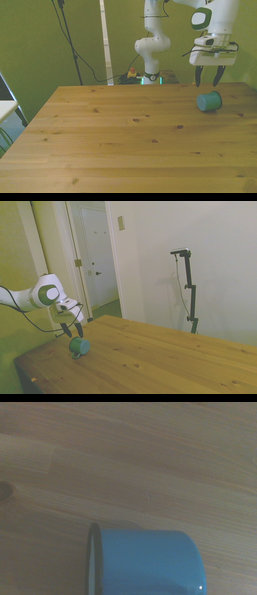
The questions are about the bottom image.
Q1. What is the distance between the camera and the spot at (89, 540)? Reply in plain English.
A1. Close to 9.7 inches.

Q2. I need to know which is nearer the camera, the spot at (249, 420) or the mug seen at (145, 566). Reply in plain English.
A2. Looks like the mug seen at (145, 566).

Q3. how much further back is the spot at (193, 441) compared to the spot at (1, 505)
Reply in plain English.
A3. Roughly 1.7 inches.

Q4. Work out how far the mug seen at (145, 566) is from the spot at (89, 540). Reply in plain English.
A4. Roughly 3.4 inches.

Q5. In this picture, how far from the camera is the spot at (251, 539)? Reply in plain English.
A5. It's 11.0 inches away.

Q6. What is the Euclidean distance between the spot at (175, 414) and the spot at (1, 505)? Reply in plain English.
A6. Around 8.3 inches, point to point.

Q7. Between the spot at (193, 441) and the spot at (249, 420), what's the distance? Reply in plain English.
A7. Just about 3.0 inches.

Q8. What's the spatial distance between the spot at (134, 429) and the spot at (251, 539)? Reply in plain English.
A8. Just about 6.9 inches.

